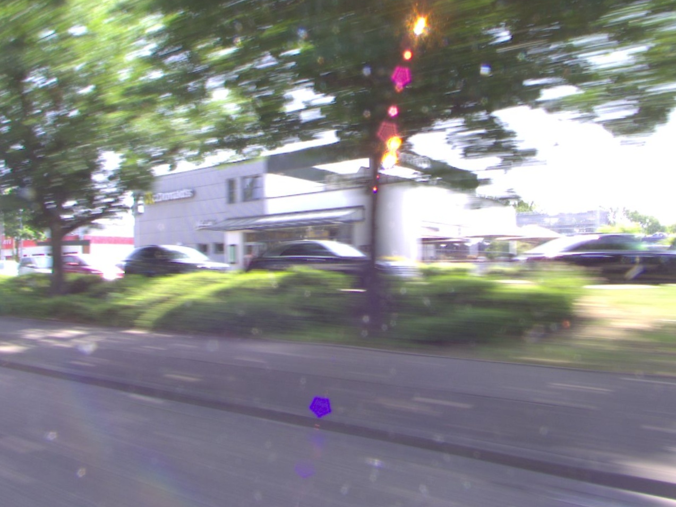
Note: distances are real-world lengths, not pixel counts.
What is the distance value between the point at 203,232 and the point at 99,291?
22241mm

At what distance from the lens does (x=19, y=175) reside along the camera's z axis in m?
17.0

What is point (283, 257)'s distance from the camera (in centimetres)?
1483

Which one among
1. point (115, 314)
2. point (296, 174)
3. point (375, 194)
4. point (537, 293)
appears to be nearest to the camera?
point (375, 194)

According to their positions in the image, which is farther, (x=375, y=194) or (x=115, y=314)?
(x=115, y=314)

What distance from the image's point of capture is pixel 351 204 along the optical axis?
30.2 m

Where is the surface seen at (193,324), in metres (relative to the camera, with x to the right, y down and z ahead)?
(-3.01, 1.42, 10.89)

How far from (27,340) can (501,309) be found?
9.57m

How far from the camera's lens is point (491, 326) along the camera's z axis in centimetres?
861

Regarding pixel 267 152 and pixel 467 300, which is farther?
pixel 267 152

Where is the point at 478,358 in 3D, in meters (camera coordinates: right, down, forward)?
(2.04, 1.47, 7.47)

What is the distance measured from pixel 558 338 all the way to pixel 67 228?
1499 cm

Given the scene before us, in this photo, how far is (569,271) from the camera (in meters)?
11.5

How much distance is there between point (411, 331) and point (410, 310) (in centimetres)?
210

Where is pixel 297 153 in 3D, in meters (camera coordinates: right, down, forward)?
(-0.90, -2.16, 11.75)

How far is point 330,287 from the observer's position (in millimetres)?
12492

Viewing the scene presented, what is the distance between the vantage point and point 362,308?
936 centimetres

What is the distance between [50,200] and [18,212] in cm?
442

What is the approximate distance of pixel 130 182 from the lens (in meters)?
16.4

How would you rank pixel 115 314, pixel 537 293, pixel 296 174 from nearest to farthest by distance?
1. pixel 537 293
2. pixel 115 314
3. pixel 296 174

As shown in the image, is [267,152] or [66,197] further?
[66,197]

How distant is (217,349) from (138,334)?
3024 millimetres

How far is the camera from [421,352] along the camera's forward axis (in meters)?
8.15
